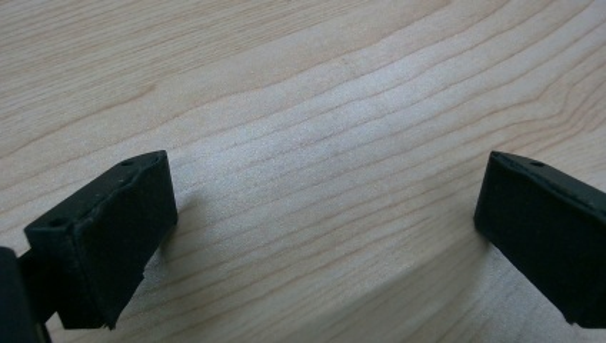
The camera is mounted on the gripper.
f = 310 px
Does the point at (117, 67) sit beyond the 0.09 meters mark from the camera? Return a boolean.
True

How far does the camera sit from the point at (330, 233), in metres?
0.095 meters

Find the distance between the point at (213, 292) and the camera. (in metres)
0.089 meters

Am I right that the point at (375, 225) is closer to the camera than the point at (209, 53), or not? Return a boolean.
True

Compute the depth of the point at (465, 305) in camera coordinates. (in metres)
0.087 meters

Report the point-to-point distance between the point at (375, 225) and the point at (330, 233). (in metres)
0.014 meters

